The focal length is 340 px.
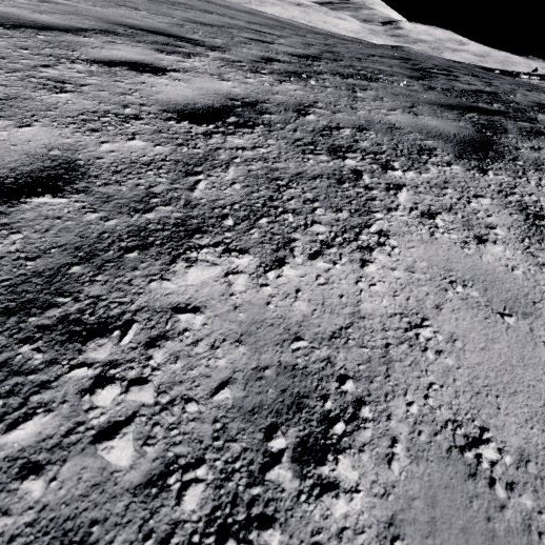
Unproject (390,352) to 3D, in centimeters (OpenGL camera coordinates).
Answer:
(37, -25, -107)

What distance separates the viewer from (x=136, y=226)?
1.33 m

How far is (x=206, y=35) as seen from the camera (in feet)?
16.4

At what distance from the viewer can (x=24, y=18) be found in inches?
126

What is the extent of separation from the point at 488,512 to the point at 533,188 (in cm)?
223

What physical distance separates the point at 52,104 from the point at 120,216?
1171mm

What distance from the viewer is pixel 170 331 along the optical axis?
3.28ft

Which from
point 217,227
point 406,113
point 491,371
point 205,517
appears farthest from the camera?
point 406,113

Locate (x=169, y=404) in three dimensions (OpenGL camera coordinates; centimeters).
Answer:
(-25, -32, -85)

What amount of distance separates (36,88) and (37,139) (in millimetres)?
710

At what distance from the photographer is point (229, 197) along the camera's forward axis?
1.59 meters

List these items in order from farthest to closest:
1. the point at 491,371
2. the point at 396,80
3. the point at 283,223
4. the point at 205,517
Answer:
the point at 396,80, the point at 283,223, the point at 491,371, the point at 205,517

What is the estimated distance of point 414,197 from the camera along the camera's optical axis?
1.86 metres

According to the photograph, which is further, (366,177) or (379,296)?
(366,177)

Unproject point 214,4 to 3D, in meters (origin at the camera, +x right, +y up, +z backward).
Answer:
(-2.29, 10.55, -12.70)

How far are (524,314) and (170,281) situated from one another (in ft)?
4.40

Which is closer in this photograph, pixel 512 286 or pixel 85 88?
pixel 512 286

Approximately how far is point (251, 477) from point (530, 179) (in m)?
2.71

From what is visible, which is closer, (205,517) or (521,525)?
(205,517)

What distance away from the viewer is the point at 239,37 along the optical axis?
5.71m

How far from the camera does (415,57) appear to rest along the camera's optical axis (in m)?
11.5

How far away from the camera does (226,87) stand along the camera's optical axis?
2.96 meters

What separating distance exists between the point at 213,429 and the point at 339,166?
1.69 m
